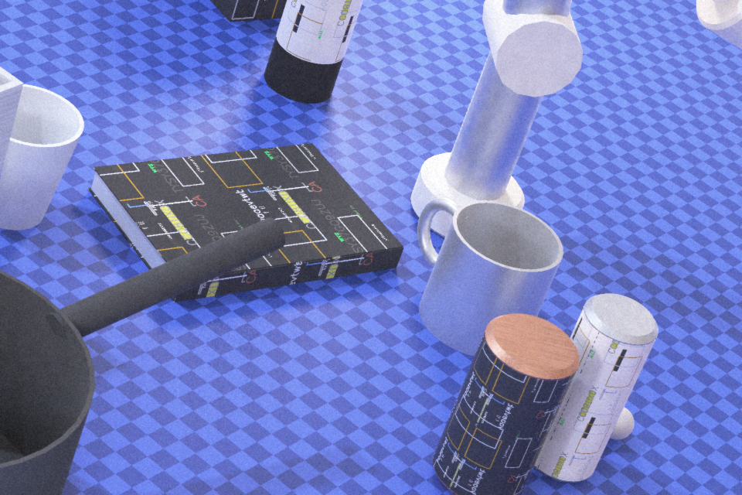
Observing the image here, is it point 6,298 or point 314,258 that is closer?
point 6,298

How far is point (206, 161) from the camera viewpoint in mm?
1690

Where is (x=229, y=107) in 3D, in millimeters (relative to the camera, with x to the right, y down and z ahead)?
(-117, -115, 1804)

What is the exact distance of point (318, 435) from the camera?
4.909ft

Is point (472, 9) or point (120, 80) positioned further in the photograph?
point (472, 9)

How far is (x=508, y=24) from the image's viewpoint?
5.391ft

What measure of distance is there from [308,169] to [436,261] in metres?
0.152

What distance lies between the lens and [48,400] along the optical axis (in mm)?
1355

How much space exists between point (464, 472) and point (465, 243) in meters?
0.193

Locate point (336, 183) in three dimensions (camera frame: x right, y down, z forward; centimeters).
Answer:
(-2.7, -5.0, 171.9)

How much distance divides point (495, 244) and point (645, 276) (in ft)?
0.578

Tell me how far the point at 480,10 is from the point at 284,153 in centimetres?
41.2

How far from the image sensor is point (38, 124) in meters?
1.598

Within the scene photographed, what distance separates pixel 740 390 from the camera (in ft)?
5.548

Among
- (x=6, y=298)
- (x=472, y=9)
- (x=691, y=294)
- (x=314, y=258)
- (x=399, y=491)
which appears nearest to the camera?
(x=6, y=298)

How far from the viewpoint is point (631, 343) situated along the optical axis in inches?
57.48

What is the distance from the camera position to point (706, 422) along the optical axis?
64.68 inches

